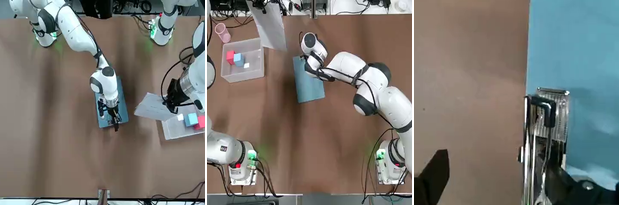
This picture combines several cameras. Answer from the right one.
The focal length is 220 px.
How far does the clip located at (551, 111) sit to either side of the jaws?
3.6 centimeters to the right
